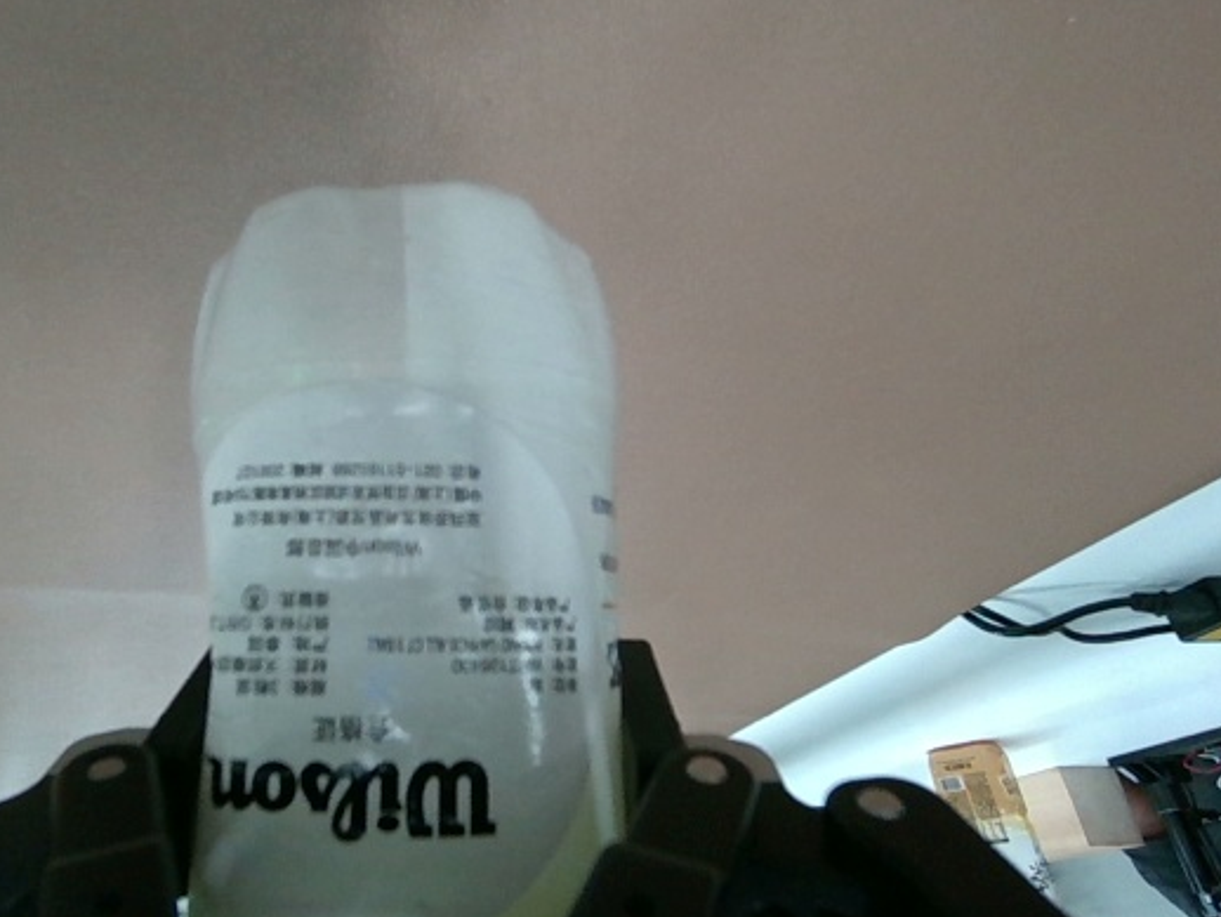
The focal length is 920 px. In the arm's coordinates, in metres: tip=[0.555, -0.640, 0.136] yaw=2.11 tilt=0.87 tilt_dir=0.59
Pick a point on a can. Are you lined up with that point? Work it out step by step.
Can: pixel (406, 475)
Spot straight below the gripper: (413, 148)
Gap right in the picture: about 0.001 m
Gap up in the picture: about 0.064 m (measured parallel to the ground, though from here the point appears below the landing spot)
Picture right, in the arm's axes = (cos(yaw), sin(yaw)) = (cos(2.11), sin(2.11)) = (-0.513, 0.858)
Picture up, in the arm's axes = (-sin(yaw), cos(yaw)) = (-0.858, -0.513)
Move = gap right * picture right + gap up * picture up = 0.001 * (-0.513, 0.858) + 0.064 * (-0.858, -0.513) = (-0.055, -0.032) m
New position = tip + move = (0.555, -0.640) + (-0.055, -0.032) = (0.500, -0.672) m
Distance to move = sqrt((-0.055)^2 + (-0.032)^2) = 0.064 m
Lined up (within 0.02 m)? 0.064 >= 0.02, so no
